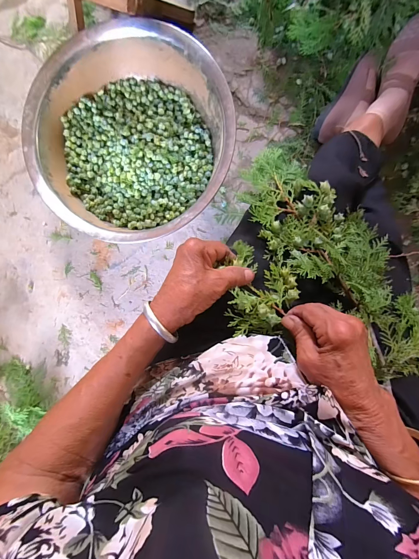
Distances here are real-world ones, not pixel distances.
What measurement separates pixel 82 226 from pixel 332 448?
587mm

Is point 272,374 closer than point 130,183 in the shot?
Yes

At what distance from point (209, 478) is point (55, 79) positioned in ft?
2.60

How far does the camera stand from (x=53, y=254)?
0.76 metres

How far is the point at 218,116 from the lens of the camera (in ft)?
1.99

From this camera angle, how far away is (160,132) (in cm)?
63.5

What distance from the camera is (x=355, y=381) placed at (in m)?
0.24

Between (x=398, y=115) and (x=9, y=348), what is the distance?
3.662ft

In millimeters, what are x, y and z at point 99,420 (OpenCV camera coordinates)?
(-108, 138, 265)

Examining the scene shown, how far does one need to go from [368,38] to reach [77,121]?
68.4cm

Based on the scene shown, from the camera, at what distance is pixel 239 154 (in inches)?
27.53

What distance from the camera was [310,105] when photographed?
68.4 cm

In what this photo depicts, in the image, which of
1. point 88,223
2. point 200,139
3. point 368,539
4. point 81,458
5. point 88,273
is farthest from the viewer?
point 88,273

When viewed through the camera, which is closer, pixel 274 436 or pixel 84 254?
pixel 274 436

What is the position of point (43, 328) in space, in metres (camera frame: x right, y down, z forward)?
(-0.465, 0.137, 0.759)

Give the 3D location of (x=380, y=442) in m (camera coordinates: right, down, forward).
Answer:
(0.151, 0.143, 0.238)

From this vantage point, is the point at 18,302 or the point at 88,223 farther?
the point at 18,302

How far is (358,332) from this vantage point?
0.25m

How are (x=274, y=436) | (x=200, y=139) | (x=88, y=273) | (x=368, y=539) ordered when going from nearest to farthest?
(x=368, y=539)
(x=274, y=436)
(x=200, y=139)
(x=88, y=273)

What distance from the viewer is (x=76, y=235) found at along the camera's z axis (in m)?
0.74

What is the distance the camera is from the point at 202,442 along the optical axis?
18.2 centimetres

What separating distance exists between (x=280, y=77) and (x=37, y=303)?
0.90 m

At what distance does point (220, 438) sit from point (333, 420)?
0.404ft
